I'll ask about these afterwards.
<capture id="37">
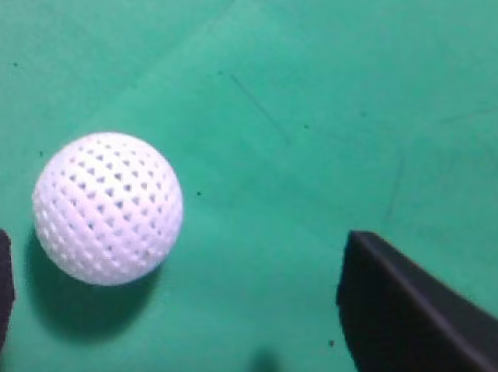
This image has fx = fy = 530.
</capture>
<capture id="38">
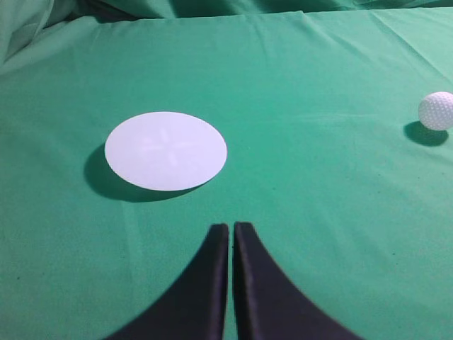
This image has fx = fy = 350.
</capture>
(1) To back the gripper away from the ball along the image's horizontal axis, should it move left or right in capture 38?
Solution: left
